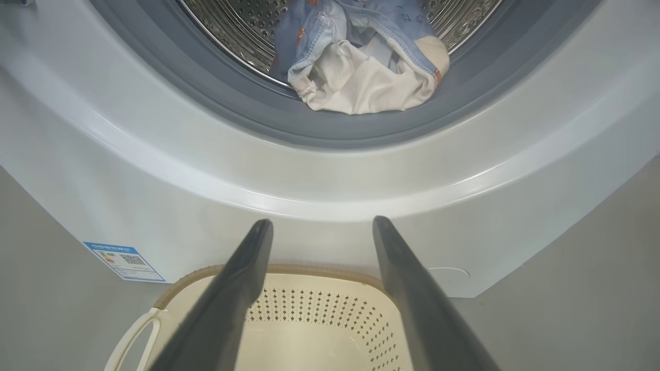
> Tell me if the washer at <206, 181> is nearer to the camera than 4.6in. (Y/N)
N
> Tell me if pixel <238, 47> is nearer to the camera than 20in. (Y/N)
Y
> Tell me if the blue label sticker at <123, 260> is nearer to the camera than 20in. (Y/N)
Y
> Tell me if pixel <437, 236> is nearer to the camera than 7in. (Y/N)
N
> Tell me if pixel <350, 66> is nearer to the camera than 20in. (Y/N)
Y
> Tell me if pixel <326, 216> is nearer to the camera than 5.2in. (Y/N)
N
